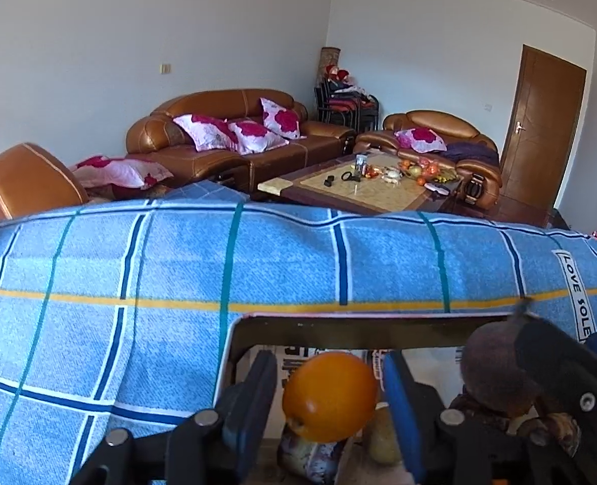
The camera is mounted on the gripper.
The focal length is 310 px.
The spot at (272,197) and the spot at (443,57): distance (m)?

Roughly 3.30 m.

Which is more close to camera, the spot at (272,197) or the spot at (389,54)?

I'd say the spot at (272,197).

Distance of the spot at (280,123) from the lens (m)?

The spot at (280,123) sits about 2.70 m away.

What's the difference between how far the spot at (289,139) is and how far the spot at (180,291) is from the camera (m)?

Roughly 2.49 m.

